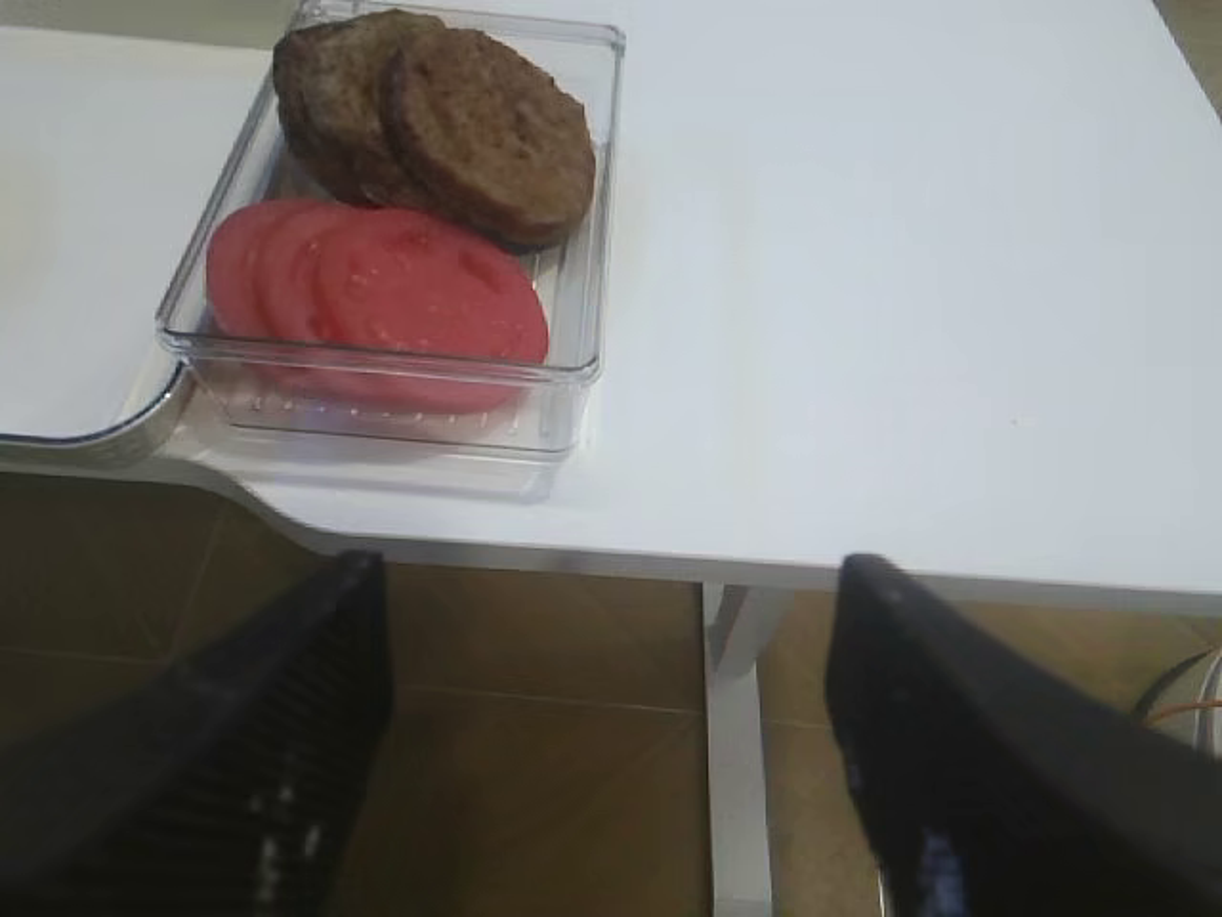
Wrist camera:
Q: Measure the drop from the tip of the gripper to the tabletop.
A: The drop is 15.4 cm.
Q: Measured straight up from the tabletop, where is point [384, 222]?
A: Its height is 3.8 cm.
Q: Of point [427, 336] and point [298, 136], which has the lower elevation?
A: Point [427, 336] is lower.
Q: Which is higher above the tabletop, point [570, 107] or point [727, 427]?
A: It's point [570, 107].
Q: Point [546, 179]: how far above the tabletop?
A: It's 3.1 cm up.
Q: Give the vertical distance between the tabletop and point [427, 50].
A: It's 6.4 cm up.
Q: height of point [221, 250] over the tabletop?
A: Its height is 4.9 cm.
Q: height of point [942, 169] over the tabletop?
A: It's 0.0 cm up.
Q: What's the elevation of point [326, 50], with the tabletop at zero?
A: Its height is 6.7 cm.
